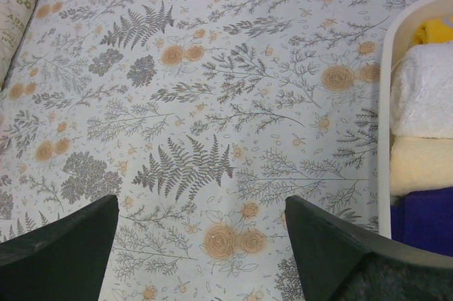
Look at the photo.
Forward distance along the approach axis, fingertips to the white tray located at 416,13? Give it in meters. Still 0.234 m.
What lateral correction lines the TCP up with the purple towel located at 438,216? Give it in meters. Best guess: 0.208 m right.
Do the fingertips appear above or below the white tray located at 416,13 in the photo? In the photo, the fingertips are below the white tray located at 416,13.
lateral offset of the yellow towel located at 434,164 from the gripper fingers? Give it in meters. I'd say 0.217 m right.
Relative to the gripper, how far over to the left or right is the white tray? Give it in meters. Best guess: 0.222 m right.
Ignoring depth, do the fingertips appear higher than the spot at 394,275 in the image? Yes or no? Yes.
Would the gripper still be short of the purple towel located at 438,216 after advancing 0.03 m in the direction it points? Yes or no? Yes
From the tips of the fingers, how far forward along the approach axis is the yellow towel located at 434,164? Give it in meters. It's 0.094 m.
